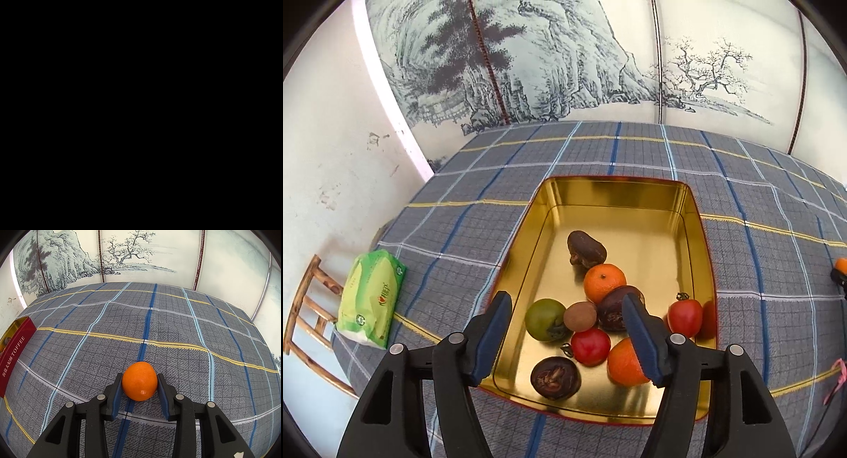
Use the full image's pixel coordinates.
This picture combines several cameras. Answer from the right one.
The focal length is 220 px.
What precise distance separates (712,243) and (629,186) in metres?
0.12

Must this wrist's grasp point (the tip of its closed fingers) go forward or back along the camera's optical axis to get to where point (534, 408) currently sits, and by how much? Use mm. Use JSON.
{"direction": "back", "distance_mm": 25}

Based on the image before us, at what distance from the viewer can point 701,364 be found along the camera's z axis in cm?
5.5

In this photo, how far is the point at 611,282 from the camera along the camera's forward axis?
0.18 metres

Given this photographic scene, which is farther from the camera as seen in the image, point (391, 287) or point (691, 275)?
point (391, 287)

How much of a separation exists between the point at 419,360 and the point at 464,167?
1.548 ft

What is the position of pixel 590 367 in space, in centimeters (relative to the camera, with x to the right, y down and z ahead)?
(2.1, 11.0, 16.0)

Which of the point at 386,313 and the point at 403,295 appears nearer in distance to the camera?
the point at 386,313

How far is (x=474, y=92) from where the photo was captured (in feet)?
1.81

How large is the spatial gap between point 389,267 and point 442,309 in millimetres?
111

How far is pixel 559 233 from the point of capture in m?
0.26

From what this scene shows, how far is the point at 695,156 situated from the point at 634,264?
0.27 metres

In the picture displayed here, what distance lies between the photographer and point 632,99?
0.51 m

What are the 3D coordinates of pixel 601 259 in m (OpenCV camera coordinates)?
(0.033, 0.020, 0.203)

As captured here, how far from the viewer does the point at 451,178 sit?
0.42m

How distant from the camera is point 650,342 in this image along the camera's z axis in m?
0.07

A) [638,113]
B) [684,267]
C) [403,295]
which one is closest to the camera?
[684,267]

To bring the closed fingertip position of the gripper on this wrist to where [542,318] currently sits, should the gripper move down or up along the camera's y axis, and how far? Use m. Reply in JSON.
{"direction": "down", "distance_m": 0.028}

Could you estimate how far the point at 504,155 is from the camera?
17.01 inches

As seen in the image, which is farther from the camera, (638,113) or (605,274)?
(638,113)

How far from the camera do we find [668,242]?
22.8 cm

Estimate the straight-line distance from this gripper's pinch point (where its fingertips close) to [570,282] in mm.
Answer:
88

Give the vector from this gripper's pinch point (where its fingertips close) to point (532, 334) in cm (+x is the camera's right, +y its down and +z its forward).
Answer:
(-2.8, 4.4, 3.4)

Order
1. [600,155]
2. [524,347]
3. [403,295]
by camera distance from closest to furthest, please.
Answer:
[524,347], [403,295], [600,155]

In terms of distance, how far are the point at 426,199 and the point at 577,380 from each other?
0.44 metres

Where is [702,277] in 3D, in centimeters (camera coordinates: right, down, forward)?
(12.3, 3.5, 16.5)

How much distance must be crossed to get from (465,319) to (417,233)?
0.21 metres
